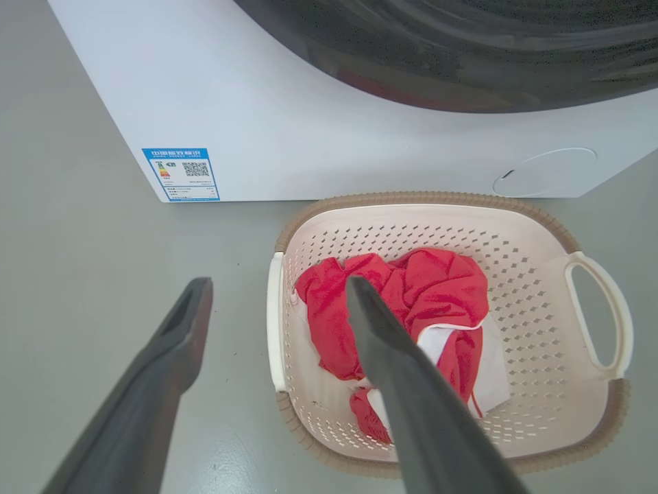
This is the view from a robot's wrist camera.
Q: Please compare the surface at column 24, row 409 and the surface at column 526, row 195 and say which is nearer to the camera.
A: The surface at column 24, row 409 is closer.
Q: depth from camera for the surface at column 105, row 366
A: The surface at column 105, row 366 sits about 38.8 cm away.
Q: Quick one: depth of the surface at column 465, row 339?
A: Its depth is about 38.9 cm.
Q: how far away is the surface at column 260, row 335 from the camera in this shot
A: Looks like 43.3 cm.
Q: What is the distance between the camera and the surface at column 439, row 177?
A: Somewhere near 45.5 cm.
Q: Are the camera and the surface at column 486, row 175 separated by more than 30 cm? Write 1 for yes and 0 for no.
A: 1
